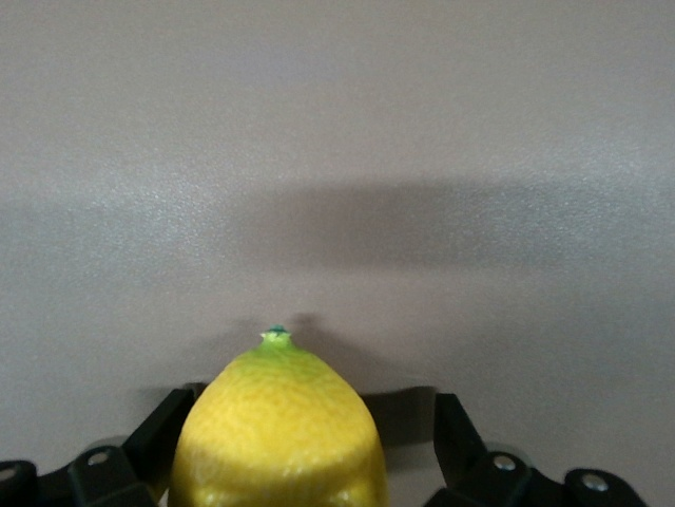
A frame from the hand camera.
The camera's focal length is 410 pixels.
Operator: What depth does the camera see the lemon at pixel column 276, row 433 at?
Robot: Somewhere near 4 inches.
